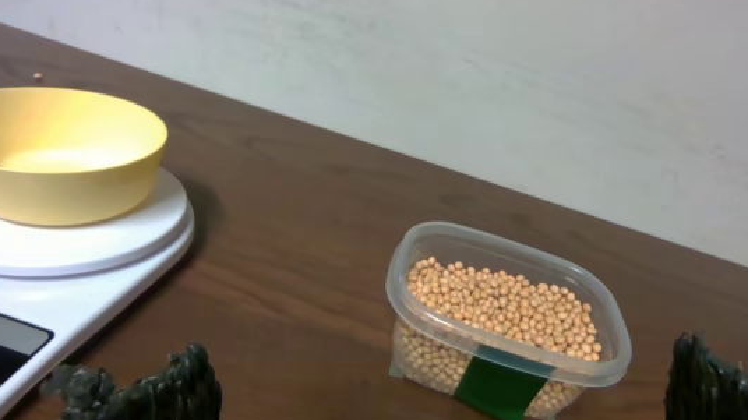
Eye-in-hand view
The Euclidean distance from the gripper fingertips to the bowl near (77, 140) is 36.0 cm.
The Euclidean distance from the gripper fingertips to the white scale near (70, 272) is 27.1 cm.
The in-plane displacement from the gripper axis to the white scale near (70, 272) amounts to 21.4 cm to the left and 6.0 cm down.
